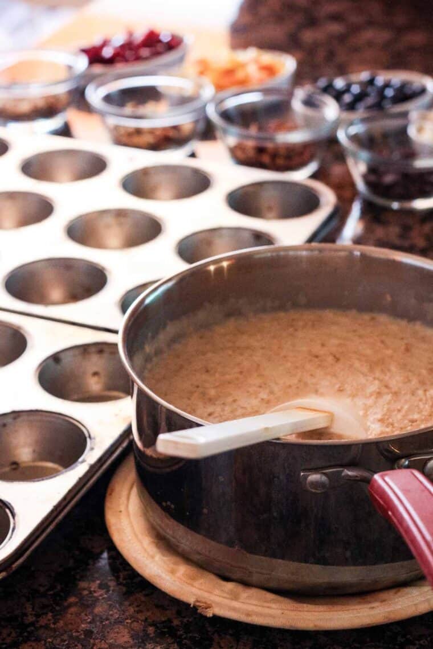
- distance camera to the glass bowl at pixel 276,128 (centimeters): 123.9
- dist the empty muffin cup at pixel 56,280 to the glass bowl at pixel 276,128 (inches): 11.2
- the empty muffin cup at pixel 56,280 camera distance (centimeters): 106.0
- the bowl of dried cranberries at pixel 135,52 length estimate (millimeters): 98
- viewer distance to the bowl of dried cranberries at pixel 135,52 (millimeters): 1380
